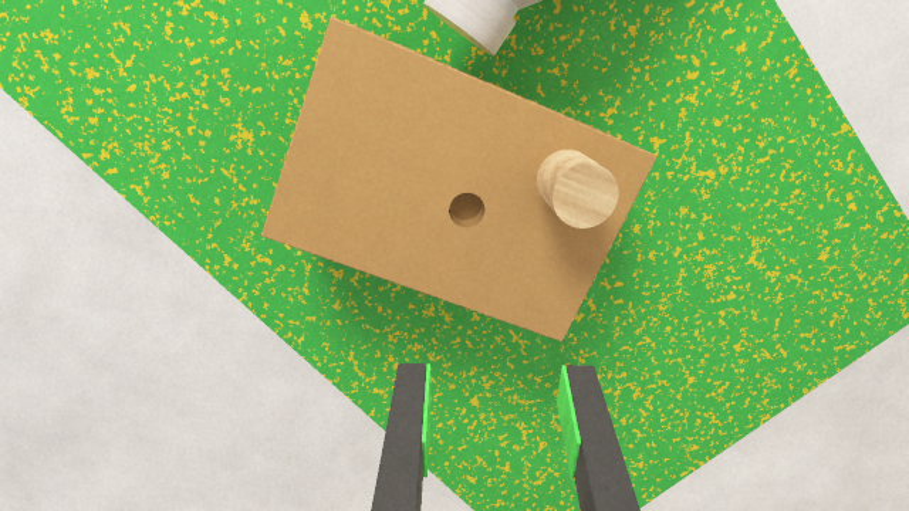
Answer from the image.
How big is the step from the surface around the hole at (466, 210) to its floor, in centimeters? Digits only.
0.9

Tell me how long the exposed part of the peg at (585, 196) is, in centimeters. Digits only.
2.5

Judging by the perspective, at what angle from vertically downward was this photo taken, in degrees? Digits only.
20

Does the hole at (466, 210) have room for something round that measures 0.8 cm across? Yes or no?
yes

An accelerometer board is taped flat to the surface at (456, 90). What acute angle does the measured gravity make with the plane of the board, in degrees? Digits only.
90

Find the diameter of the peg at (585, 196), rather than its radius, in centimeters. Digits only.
1.9

